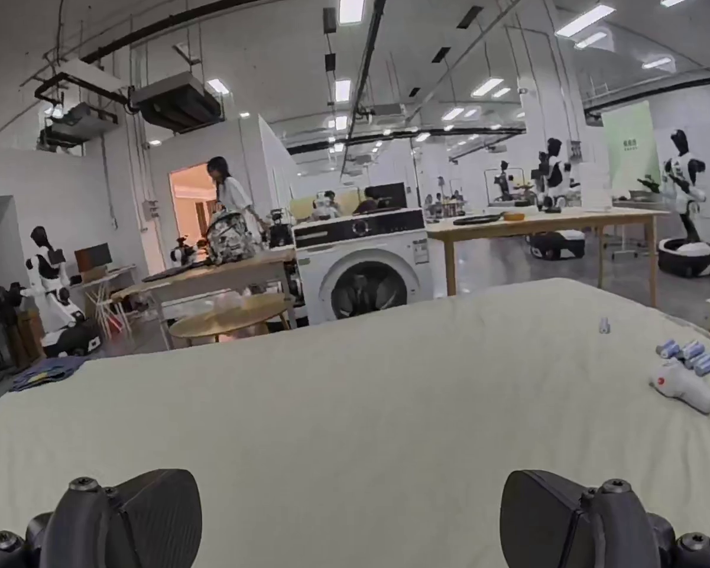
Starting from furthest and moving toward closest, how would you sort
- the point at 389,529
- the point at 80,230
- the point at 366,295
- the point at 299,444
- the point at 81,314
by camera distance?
the point at 80,230, the point at 81,314, the point at 366,295, the point at 299,444, the point at 389,529

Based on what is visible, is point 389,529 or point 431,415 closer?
point 389,529

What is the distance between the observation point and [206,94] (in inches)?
199.74

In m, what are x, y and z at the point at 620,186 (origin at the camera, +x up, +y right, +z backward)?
(1.561, 3.939, -3.895)

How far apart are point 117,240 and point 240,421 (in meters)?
6.34

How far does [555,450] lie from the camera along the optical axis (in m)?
0.34

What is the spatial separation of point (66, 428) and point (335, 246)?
3.900 ft

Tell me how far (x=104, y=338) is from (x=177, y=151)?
4.08m

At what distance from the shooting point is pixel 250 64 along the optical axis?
22.851 feet

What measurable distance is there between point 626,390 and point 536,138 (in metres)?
6.96

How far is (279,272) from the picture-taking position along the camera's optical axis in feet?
5.49

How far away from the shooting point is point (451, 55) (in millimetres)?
7628

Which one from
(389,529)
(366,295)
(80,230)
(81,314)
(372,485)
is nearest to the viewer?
(389,529)

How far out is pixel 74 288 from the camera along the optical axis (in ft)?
12.35

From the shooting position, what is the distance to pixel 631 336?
0.56 meters

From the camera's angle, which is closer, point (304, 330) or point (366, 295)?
point (304, 330)

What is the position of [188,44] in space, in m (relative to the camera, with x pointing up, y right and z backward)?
(5.128, -3.398, -5.379)

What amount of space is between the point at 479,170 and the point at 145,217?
23.363ft

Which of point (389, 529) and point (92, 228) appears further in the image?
point (92, 228)

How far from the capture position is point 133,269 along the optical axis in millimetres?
5254

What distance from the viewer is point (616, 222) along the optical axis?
155.3 cm

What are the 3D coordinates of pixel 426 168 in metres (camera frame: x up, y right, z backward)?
(2.760, 1.683, -7.592)

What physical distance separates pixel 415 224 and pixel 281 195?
6117 mm
